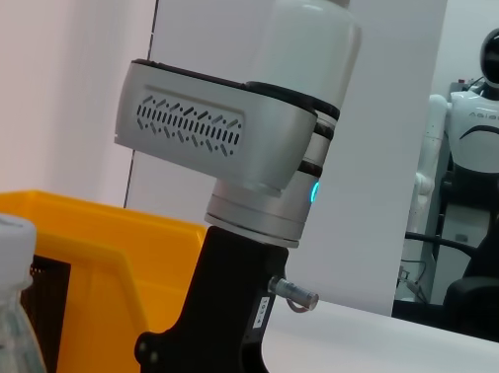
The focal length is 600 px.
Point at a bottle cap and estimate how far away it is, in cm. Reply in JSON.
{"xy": [12, 232], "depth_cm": 18.4}
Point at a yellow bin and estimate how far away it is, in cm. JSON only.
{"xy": [124, 262], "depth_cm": 41.2}
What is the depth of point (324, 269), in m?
0.82
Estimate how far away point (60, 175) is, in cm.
72.8
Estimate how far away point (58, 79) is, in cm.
69.5
